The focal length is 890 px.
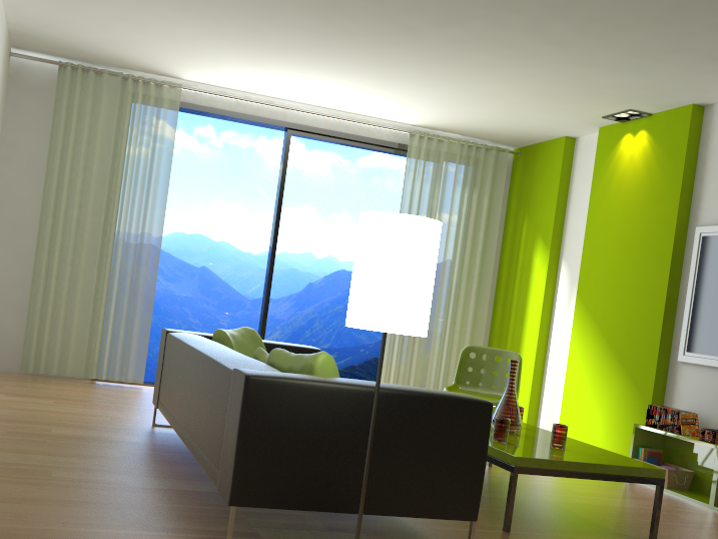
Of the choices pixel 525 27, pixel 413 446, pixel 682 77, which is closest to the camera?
pixel 413 446

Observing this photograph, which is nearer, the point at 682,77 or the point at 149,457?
the point at 149,457

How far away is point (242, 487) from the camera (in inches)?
125

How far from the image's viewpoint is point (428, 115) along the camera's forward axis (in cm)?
778

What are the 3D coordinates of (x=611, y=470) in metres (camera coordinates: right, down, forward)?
(1.17, 0.94, 4.17)

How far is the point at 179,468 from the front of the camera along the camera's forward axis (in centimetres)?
437

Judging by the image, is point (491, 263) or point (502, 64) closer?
point (502, 64)

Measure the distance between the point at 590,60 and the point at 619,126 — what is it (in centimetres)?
161

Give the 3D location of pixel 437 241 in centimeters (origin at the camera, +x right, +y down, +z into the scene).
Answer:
(26, -9, 304)

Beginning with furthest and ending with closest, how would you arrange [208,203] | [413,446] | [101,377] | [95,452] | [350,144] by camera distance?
[208,203] > [350,144] > [101,377] > [95,452] > [413,446]

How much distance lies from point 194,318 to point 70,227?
6.75 metres

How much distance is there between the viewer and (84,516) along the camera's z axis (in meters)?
3.25

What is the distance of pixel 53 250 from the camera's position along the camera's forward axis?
723cm

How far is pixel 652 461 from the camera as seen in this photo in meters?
6.06

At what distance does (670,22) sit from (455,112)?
2.79 meters

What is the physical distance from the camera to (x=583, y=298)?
7.29m

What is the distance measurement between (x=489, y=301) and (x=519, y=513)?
4.35 m

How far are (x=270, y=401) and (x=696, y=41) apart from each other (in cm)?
341

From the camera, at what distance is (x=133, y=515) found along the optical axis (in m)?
3.37

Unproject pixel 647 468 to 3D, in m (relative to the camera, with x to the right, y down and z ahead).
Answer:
(1.36, 0.94, 4.24)

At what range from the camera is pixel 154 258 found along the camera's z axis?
7480 mm

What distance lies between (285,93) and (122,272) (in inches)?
80.7

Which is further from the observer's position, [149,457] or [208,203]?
[208,203]
